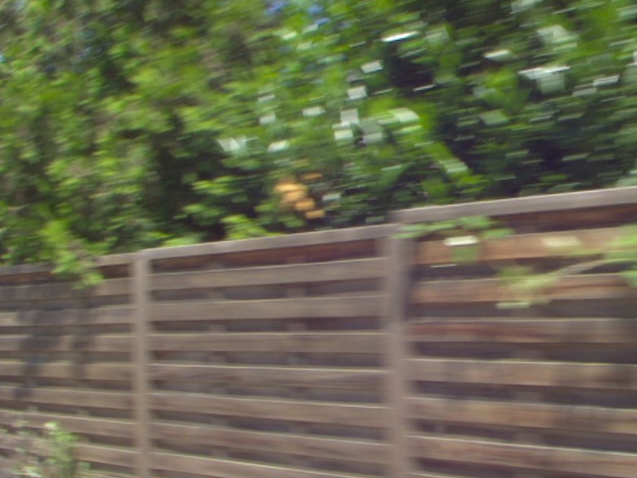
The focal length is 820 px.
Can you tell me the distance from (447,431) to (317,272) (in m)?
0.96

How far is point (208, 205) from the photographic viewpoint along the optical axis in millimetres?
4879

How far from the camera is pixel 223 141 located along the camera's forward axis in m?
4.69

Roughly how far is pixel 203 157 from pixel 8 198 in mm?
1341

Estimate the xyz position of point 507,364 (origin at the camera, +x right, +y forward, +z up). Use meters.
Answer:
(0.75, 3.15, -0.47)

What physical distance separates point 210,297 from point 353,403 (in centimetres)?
109

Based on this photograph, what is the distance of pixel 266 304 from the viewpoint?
4053mm

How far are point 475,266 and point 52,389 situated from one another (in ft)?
10.4

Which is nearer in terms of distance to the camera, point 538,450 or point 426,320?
point 538,450

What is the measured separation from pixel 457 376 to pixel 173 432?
187 centimetres

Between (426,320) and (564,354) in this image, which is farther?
(426,320)

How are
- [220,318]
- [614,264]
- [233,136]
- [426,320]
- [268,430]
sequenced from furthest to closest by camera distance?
[233,136]
[220,318]
[268,430]
[426,320]
[614,264]

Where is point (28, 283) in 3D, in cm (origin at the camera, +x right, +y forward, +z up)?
(-187, 559, -29)

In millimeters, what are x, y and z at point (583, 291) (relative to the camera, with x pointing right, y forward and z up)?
(987, 2962, -183)

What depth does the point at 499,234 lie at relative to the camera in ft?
10.0

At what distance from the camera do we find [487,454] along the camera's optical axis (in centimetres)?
317

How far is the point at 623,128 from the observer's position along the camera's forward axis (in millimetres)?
3838

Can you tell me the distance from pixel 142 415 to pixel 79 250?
1.01 metres

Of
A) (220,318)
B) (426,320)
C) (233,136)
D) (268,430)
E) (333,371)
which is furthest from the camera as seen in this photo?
(233,136)

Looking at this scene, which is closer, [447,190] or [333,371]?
[333,371]

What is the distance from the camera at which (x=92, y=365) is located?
5.02m

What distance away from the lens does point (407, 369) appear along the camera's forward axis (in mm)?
3445

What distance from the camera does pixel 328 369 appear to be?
149 inches
